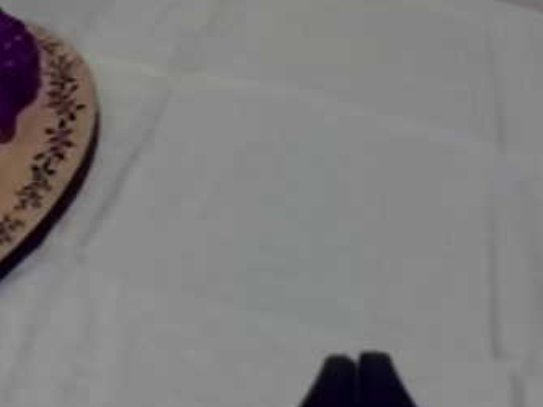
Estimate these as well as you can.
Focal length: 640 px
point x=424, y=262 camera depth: 34 centimetres
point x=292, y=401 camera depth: 28 centimetres
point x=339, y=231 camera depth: 35 centimetres
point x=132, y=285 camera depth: 31 centimetres
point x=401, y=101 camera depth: 45 centimetres
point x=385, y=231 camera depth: 36 centimetres
